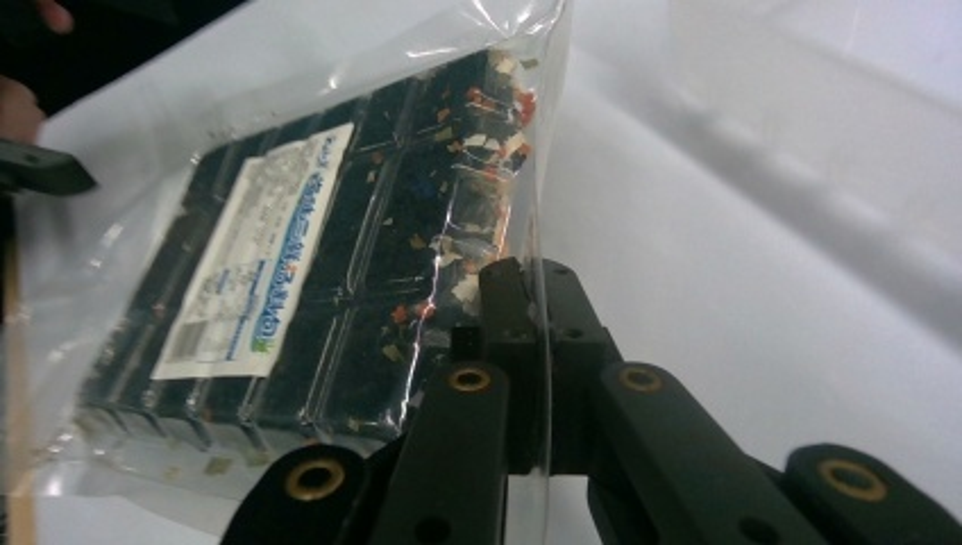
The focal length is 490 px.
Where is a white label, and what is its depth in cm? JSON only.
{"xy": [225, 339], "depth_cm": 15.8}
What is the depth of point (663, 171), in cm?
18.9
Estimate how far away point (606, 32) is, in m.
0.236
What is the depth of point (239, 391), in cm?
13.6
